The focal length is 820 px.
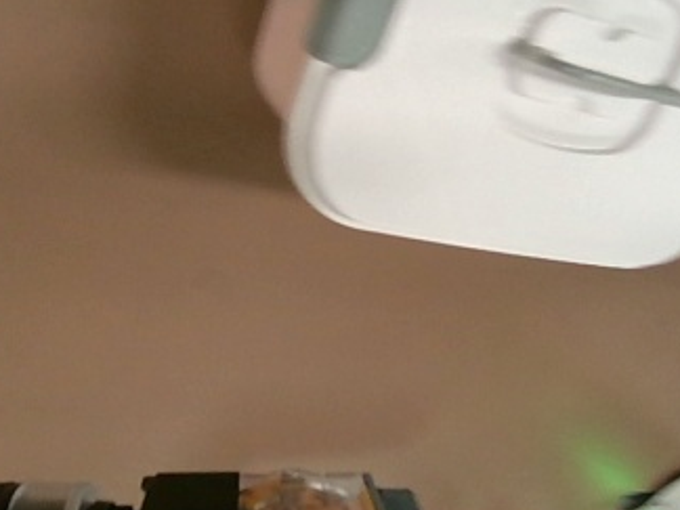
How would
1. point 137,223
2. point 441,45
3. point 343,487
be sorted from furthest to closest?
1. point 137,223
2. point 441,45
3. point 343,487

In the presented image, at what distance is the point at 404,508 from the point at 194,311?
0.493m

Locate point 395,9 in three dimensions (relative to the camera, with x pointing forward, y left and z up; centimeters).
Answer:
(39.7, -2.6, 11.9)

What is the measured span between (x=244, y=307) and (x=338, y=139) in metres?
0.255

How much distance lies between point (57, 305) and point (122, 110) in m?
0.153

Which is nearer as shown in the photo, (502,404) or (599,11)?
(599,11)

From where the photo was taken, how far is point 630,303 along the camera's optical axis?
83.5 centimetres

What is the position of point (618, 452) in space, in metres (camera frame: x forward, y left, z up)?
(0.954, -0.308, -0.221)

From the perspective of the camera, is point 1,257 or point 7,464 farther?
point 7,464

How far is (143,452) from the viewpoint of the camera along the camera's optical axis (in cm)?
67.3

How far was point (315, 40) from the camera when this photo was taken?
1.286 ft

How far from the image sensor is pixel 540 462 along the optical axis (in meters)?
0.904

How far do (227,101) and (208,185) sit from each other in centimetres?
6.3

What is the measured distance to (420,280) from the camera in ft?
2.310

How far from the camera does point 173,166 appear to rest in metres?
0.558

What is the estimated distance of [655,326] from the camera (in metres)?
0.867

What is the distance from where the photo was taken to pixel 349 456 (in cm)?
77.6

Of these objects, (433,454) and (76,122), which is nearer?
(76,122)

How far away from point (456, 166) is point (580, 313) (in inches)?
15.73

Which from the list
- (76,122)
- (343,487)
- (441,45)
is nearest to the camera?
(343,487)

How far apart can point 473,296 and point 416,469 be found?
201 mm

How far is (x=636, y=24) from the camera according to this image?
467 millimetres

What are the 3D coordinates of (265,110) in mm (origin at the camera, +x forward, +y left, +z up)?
(565, 53, 101)
